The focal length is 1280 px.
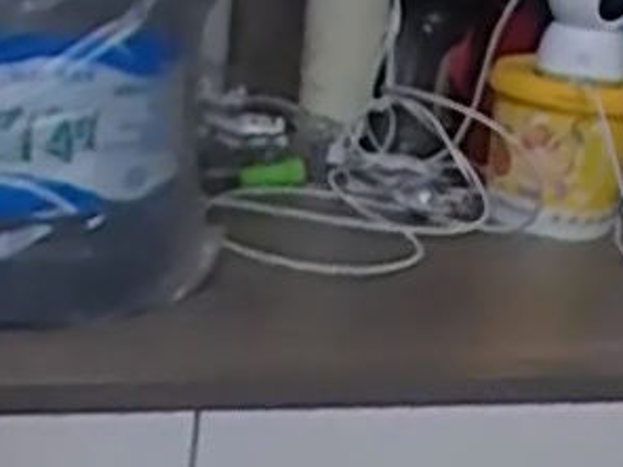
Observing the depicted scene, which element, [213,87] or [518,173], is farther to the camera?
[213,87]

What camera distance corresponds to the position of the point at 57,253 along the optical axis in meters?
0.747

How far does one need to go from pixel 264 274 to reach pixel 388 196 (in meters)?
0.236

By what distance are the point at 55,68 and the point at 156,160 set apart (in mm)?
91

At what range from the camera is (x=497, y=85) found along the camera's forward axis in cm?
110.5

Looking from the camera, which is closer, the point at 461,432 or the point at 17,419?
the point at 17,419

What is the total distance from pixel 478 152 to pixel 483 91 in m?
0.056

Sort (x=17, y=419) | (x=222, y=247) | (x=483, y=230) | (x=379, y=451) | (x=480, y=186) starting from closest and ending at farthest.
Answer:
(x=17, y=419)
(x=379, y=451)
(x=222, y=247)
(x=483, y=230)
(x=480, y=186)

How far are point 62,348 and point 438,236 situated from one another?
0.387 metres

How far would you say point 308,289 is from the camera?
2.852 ft

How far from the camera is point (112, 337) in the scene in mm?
753

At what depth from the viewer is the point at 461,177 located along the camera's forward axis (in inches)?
45.98

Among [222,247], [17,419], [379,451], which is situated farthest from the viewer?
[222,247]

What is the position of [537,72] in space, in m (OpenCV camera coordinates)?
(0.185, -0.132, 1.042)

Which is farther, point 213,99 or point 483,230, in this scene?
point 213,99

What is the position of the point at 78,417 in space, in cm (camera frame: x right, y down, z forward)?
(-12.4, 9.8, 69.2)

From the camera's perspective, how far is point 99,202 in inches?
29.73

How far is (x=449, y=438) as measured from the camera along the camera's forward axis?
76.4 cm

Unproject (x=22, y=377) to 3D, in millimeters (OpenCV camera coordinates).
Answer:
(-152, 76, 684)

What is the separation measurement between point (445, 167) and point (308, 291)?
1.133 ft

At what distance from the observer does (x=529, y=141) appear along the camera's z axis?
3.406 feet

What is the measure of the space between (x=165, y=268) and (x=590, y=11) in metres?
0.424

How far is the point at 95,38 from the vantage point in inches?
28.41
